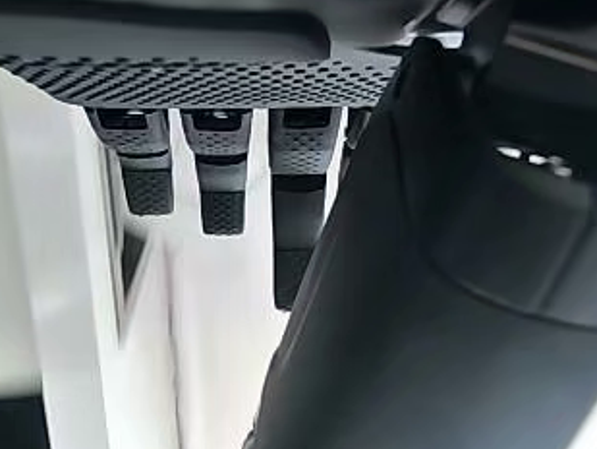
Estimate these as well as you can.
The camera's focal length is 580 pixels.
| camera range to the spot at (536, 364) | 70 mm |
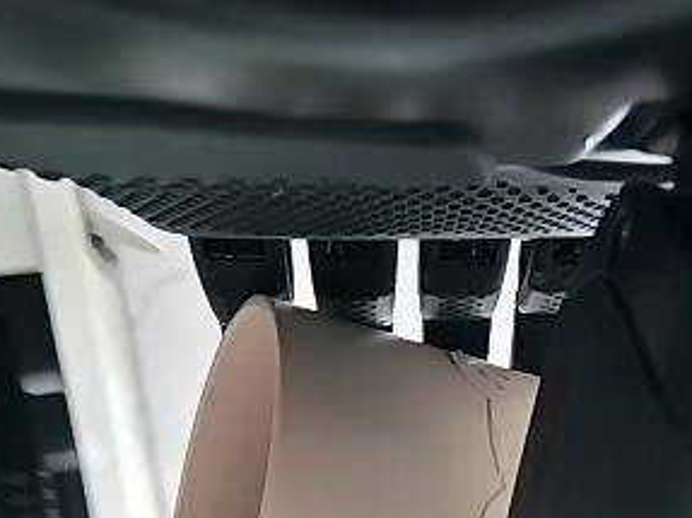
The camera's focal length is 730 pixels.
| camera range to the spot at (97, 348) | 881 mm |
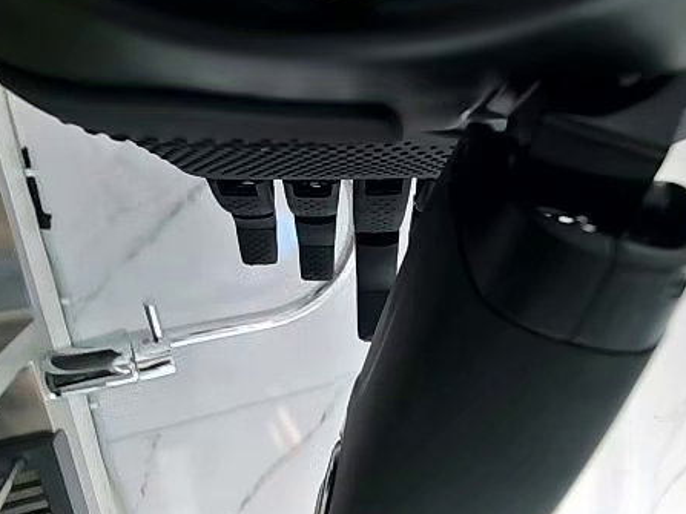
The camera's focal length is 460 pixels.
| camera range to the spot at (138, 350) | 446 mm |
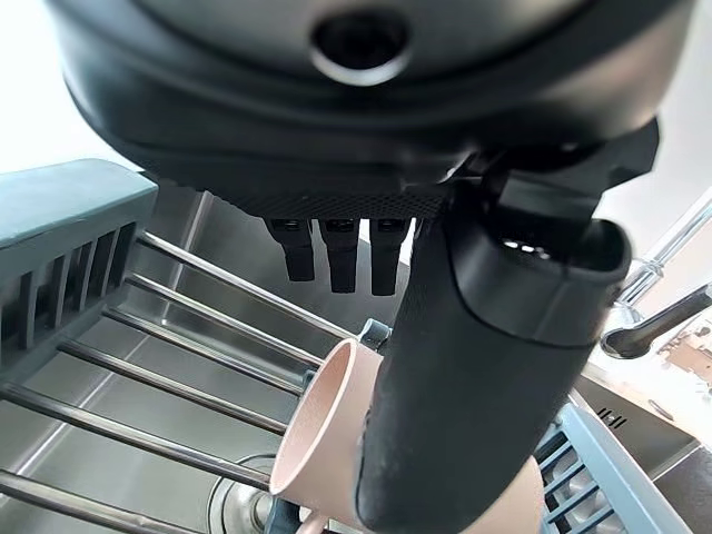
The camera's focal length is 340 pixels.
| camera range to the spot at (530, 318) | 70 mm |
